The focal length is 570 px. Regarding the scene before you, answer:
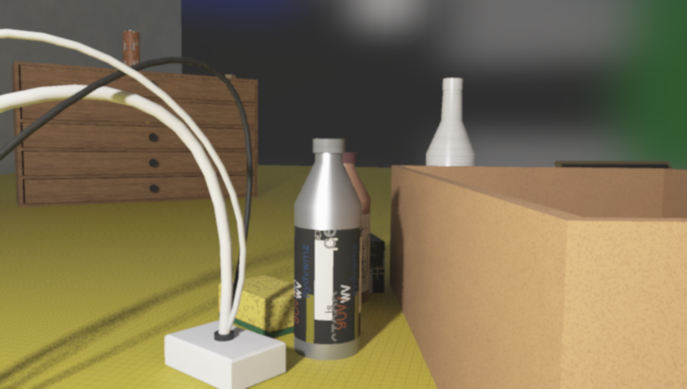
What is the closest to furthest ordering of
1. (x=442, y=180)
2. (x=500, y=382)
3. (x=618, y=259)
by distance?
(x=618, y=259) → (x=500, y=382) → (x=442, y=180)

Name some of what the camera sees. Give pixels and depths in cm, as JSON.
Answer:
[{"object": "bottle", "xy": [327, 258], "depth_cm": 52.0}]

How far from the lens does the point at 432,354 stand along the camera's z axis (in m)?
0.494

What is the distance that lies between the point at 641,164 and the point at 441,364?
0.982m

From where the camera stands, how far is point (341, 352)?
0.531 m

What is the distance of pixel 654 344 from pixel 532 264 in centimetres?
5.6

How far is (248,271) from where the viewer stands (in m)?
0.890

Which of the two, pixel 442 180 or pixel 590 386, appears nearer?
pixel 590 386

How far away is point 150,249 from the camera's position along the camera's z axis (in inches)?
42.13

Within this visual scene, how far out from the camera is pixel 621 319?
0.732 feet

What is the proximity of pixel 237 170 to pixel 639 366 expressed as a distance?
6.322 feet

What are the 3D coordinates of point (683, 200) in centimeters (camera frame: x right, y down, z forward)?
(45.8, 0.8, 77.3)

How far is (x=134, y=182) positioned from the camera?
6.198ft

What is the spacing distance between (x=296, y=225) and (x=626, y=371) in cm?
35.2

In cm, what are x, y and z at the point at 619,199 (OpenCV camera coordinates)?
(39.4, 0.8, 81.8)

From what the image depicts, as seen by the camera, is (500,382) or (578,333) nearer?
(578,333)

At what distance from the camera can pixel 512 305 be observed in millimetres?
283

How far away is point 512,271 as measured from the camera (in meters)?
0.284
